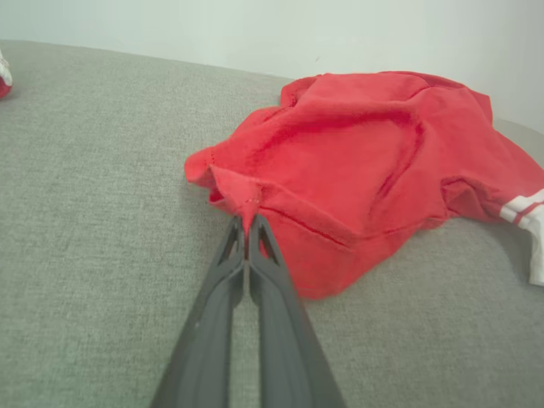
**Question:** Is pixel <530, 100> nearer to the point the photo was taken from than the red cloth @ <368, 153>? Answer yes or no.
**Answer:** No.

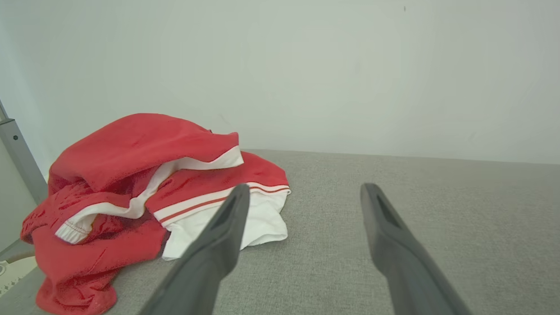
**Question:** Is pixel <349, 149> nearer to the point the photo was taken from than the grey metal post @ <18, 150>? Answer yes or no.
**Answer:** Yes.

